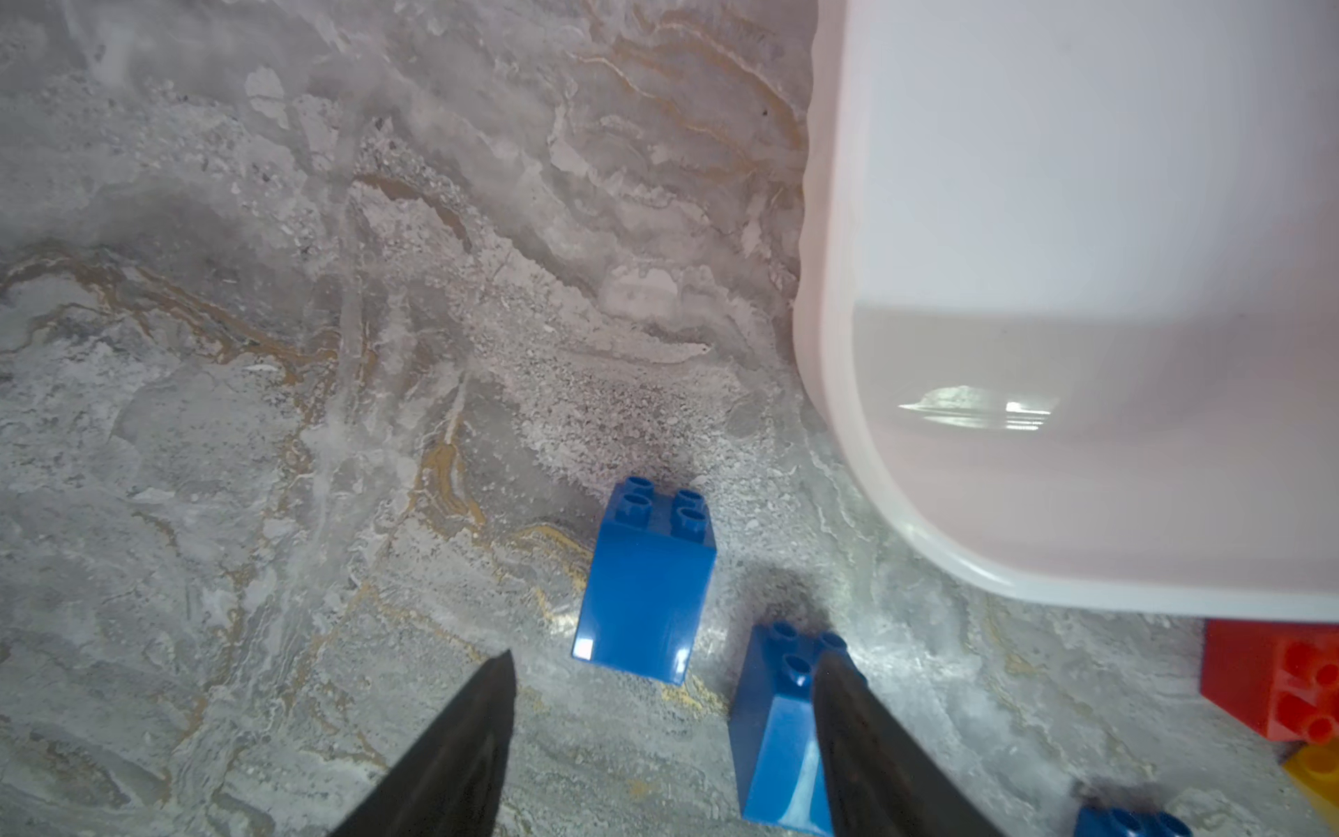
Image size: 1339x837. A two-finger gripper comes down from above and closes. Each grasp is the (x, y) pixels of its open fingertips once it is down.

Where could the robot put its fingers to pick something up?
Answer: [[566, 532], [733, 580]]

